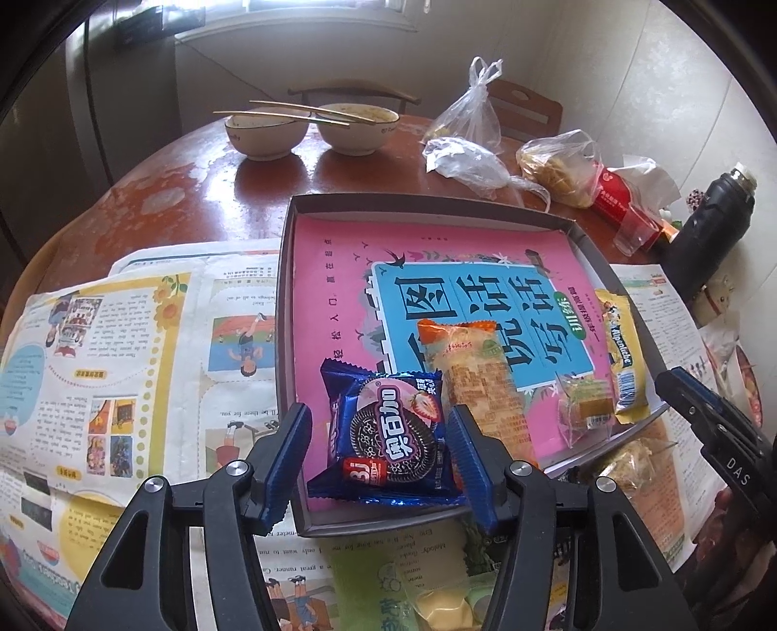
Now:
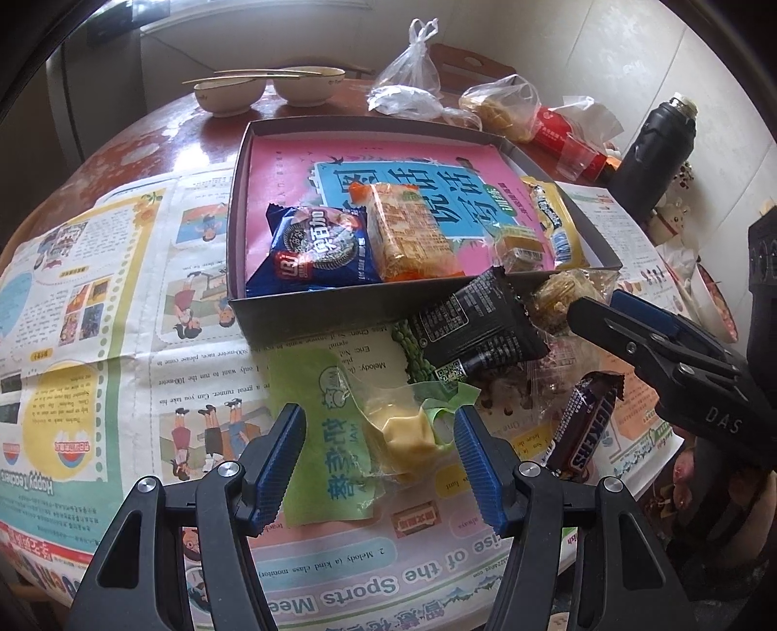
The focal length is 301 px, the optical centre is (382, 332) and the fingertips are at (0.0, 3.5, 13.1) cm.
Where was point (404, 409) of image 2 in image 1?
[451, 594]
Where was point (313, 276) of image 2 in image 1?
[386, 485]
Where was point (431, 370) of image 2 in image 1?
[489, 562]
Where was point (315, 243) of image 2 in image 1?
[388, 444]
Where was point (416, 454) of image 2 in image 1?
out of view
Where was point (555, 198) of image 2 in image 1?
[628, 323]
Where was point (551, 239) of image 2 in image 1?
[619, 378]
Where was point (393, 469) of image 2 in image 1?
out of view
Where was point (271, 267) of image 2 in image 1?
[338, 473]
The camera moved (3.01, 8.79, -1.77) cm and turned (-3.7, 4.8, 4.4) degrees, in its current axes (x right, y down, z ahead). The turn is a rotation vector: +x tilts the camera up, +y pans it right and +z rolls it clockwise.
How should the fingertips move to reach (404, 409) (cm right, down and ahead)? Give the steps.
Same point in image 1: (451, 594)
Lens distortion: too large to triangulate
Depth ≈ 13.2 cm
Right of the camera = (x − centre x) × depth ÷ focal length = (404 − 382) × 13.2 ÷ 301 = 1.0 cm
Down from the camera = (y − centre y) × depth ÷ focal length = (409 − 332) × 13.2 ÷ 301 = 3.4 cm
From the fingertips = (right, down, depth) − fingertips = (1.0, 3.4, 13.2) − (0.0, 3.5, 13.1) = (1.0, -0.1, 0.1) cm
If I closed now, would that point be between the fingertips? yes
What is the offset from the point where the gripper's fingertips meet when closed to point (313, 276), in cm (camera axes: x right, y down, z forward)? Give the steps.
Same point in image 1: (386, 485)
Lens distortion: too large to triangulate
Depth ≈ 14.3 cm
Right of the camera = (x − centre x) × depth ÷ focal length = (313 − 382) × 14.3 ÷ 301 = -3.3 cm
Down from the camera = (y − centre y) × depth ÷ focal length = (276 − 332) × 14.3 ÷ 301 = -2.7 cm
From the fingertips = (right, down, depth) − fingertips = (-3.3, -2.7, 14.3) − (0.0, 3.5, 13.1) = (-3.3, -6.2, 1.2) cm
If I closed now, would that point be between the fingertips? no
